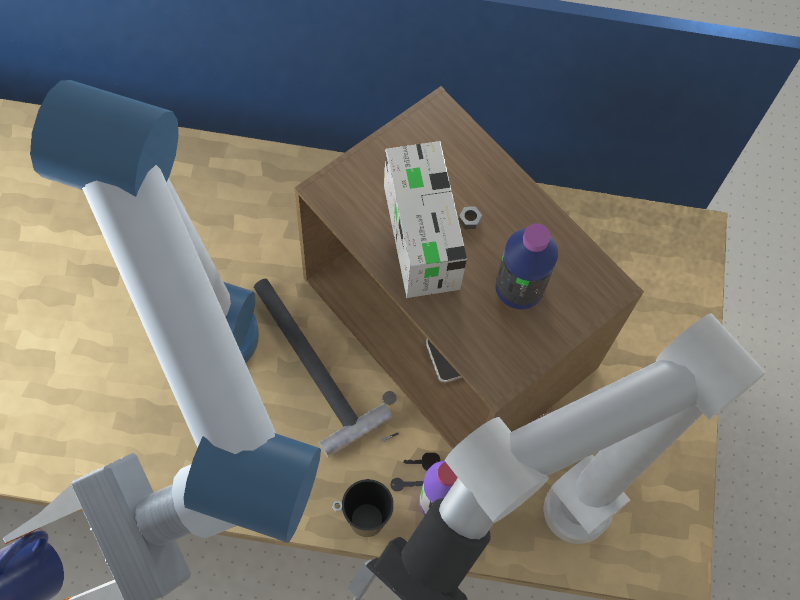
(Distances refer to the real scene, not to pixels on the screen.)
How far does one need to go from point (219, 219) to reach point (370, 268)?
16.85 inches

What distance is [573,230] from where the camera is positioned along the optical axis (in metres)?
1.427

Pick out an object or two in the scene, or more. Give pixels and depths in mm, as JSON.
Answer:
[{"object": "box", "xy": [424, 219], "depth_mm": 1319}, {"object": "key", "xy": [425, 460], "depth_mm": 1588}]

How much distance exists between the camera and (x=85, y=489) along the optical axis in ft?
3.546

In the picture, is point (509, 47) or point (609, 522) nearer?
point (609, 522)

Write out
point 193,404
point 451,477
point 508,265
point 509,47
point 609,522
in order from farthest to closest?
point 509,47
point 609,522
point 451,477
point 508,265
point 193,404

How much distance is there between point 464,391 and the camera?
1.627m

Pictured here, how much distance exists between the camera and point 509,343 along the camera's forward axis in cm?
136.1

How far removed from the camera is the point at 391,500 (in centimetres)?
147.1

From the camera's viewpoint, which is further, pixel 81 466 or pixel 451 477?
pixel 81 466

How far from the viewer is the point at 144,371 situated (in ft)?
5.345

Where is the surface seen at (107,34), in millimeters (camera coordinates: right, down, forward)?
(-469, -426, 1765)

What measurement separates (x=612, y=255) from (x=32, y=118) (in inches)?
37.87

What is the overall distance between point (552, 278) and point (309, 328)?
16.97 inches

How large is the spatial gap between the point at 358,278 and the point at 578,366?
38.1 centimetres

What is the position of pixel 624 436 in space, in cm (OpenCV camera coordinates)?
(22.2, 13.5, 109.0)

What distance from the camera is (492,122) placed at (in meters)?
1.821

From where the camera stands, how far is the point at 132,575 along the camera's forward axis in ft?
3.529
